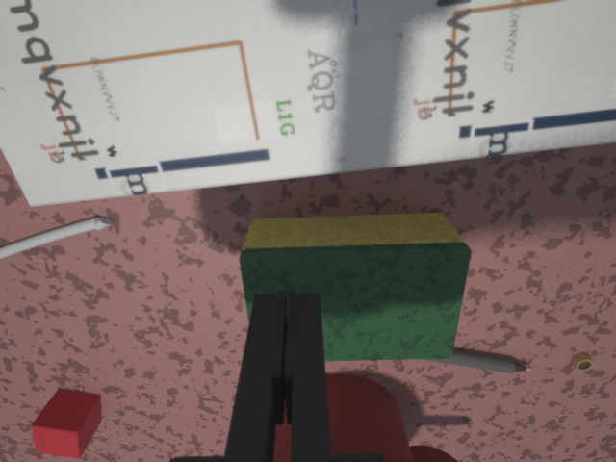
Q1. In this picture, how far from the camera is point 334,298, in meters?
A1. Around 0.154 m

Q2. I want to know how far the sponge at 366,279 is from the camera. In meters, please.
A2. Around 0.149 m

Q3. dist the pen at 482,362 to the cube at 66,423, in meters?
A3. Around 0.250 m

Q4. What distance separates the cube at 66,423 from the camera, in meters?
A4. Around 0.216 m

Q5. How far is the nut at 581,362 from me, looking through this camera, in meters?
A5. Around 0.211 m

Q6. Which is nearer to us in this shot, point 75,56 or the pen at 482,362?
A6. Point 75,56

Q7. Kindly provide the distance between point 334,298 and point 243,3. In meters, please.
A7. Around 0.114 m

